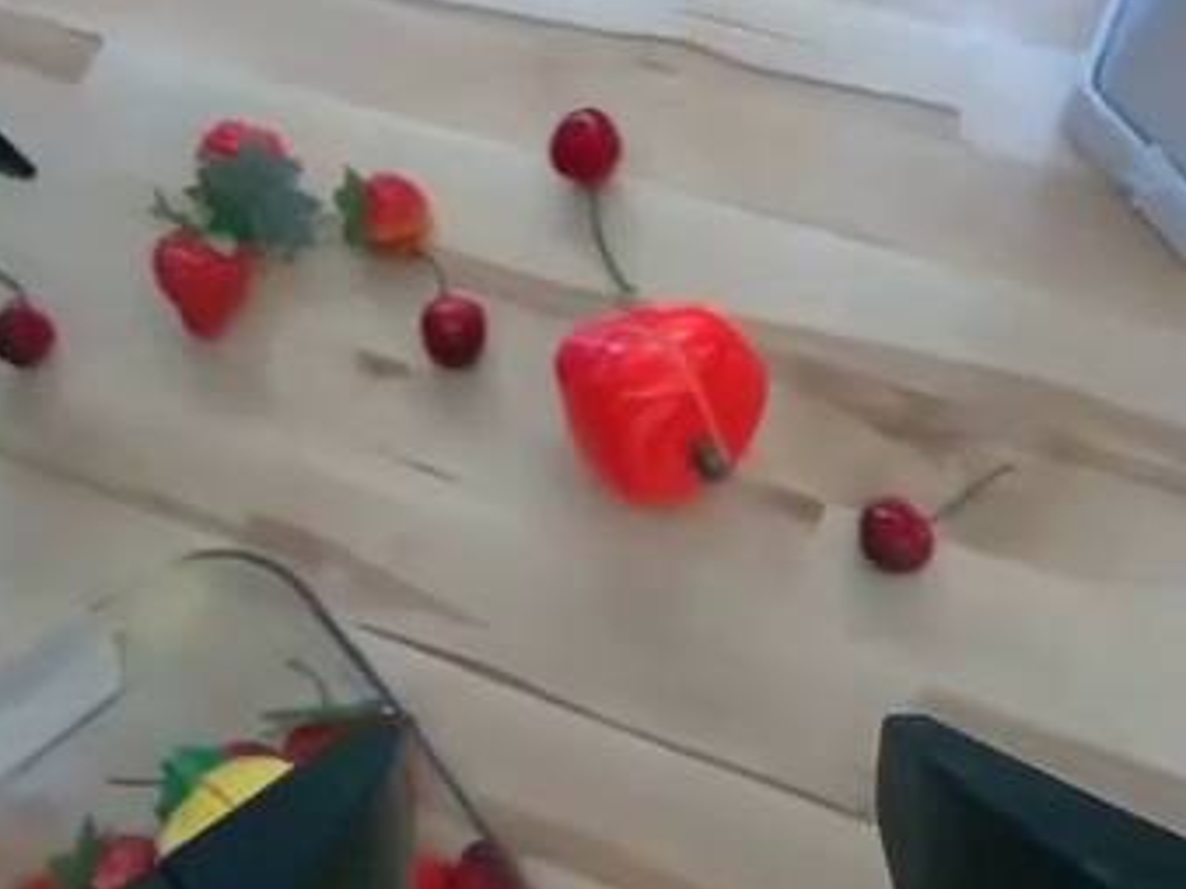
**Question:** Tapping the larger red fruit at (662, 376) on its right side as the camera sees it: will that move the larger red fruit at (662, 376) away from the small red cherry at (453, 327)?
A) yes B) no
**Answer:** B

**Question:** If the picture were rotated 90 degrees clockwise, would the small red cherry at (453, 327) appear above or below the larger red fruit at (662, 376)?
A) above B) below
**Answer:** A

